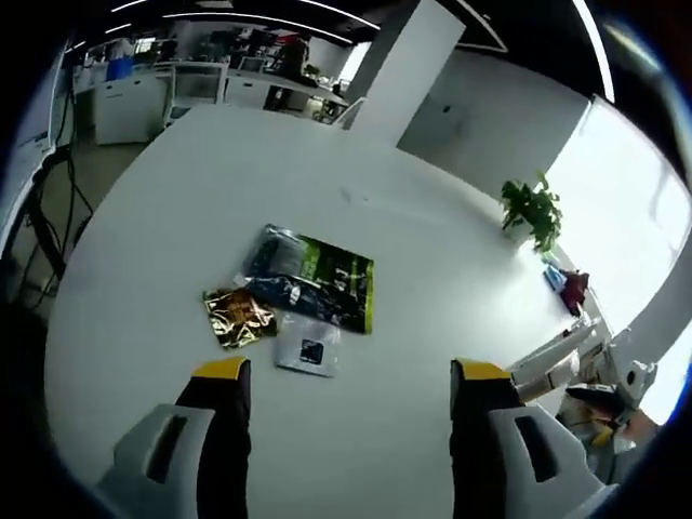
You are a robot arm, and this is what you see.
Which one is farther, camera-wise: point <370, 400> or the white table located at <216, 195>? white table located at <216, 195>
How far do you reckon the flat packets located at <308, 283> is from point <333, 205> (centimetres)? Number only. 18.8
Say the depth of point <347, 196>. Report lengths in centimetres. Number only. 44.6
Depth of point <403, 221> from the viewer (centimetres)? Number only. 47.4
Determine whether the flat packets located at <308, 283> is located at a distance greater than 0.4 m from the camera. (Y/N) N
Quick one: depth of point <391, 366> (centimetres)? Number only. 22.8
